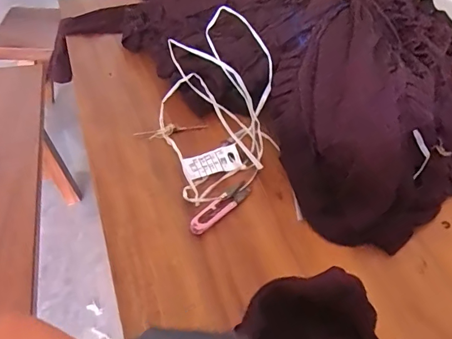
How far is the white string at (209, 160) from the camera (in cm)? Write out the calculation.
Edge pixels: (211, 18), (224, 198)
Actual size ≈ 23.6 cm
Size in pixels = √((224 − 211)² + (198 − 18)²) = 180 px
Focal length ≈ 420 px
Depth = focal length × actual size / size in pixels = 420 × 23.6 / 180 = 55.1 cm
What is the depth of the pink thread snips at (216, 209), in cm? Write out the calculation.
Edge pixels: (191, 231), (248, 187)
Actual size ≈ 8.4 cm
Size in pixels = √((248 − 191)² + (231 − 187)²) = 72 px
Depth = focal length × actual size / size in pixels = 420 × 8.4 / 72 = 49.0 cm
